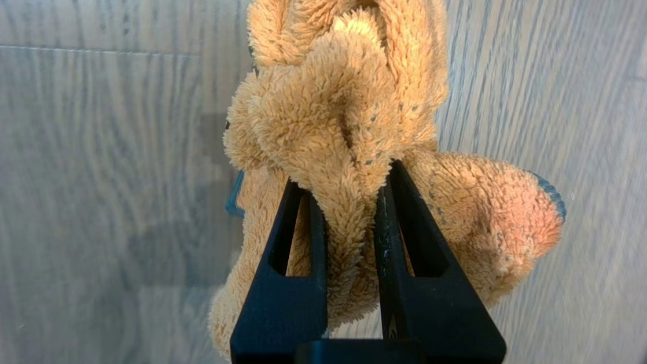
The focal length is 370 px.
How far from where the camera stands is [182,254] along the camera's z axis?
243 millimetres

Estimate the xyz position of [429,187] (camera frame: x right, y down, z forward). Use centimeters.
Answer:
(3.5, 0.2, 12.7)

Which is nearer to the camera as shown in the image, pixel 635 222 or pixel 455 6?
pixel 455 6

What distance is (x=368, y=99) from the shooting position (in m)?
0.10

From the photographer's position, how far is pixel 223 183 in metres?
0.23

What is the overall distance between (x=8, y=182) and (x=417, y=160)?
23.7 centimetres

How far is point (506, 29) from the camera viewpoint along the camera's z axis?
0.676 ft

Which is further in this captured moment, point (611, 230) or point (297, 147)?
point (611, 230)

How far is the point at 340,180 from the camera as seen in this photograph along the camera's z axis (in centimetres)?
10.5

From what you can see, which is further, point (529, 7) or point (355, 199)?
point (529, 7)

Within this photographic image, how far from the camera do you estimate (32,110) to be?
20.2 cm

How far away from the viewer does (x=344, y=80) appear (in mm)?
95

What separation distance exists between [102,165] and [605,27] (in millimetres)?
304

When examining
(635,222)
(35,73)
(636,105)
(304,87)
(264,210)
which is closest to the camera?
(304,87)

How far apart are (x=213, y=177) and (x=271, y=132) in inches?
5.60

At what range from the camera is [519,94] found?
0.717ft

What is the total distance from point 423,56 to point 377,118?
0.99 inches

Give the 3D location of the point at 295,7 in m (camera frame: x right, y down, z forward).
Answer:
(-0.009, -0.051, 0.107)

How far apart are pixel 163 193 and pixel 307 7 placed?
6.51 inches

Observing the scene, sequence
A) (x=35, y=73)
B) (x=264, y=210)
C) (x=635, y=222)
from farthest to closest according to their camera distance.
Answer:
(x=635, y=222) → (x=35, y=73) → (x=264, y=210)

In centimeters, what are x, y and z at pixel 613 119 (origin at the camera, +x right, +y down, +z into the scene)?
(17.9, -3.9, 22.9)

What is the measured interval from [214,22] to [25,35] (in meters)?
0.10

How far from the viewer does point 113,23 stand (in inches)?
7.57
